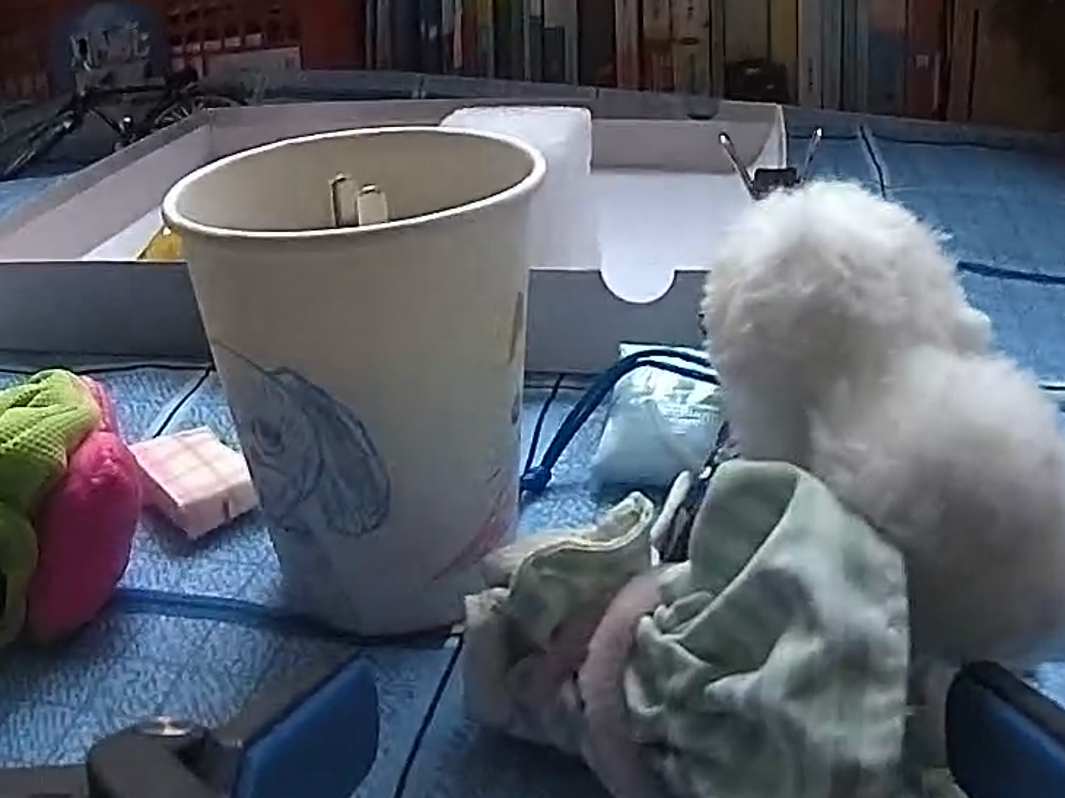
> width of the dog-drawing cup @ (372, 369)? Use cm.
approximately 5.9 centimeters
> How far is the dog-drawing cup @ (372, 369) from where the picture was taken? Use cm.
approximately 18.5 centimeters
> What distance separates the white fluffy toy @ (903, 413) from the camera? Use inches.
approximately 5.9 inches
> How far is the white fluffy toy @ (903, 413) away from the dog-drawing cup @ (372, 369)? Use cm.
approximately 9.2 centimeters
